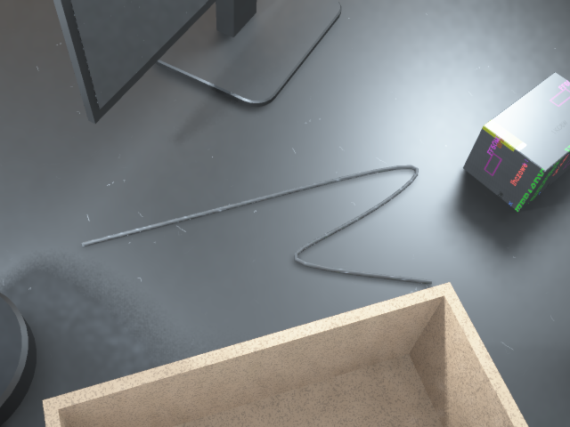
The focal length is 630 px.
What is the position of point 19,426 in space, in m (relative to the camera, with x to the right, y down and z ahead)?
(-0.220, 0.177, 0.513)

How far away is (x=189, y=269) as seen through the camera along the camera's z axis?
1.981ft

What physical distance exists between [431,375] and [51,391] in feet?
1.06

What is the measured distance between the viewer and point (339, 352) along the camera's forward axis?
0.50m

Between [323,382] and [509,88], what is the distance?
436 mm

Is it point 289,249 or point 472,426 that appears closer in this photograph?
point 472,426

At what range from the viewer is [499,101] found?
75.3 centimetres

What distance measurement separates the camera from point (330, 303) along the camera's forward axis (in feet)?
1.95

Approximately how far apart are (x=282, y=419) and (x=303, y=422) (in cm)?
1.7

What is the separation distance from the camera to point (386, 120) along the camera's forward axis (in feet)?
2.38

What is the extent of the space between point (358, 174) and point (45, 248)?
1.078 feet

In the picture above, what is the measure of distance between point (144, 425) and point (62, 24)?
31.9 centimetres

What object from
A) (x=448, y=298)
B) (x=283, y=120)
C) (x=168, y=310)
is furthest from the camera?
(x=283, y=120)

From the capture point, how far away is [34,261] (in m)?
0.60

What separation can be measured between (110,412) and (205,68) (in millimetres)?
434

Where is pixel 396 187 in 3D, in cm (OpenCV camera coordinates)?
(11.8, -2.8, 67.5)

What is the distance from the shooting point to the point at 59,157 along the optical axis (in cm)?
66.9

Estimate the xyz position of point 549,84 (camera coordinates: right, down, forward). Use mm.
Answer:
(275, -135, 674)

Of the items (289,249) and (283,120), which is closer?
(289,249)

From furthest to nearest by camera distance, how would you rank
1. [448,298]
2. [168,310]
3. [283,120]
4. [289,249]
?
[283,120]
[289,249]
[168,310]
[448,298]

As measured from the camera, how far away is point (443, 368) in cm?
50.4

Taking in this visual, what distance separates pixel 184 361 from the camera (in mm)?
430

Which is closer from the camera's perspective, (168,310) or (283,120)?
(168,310)
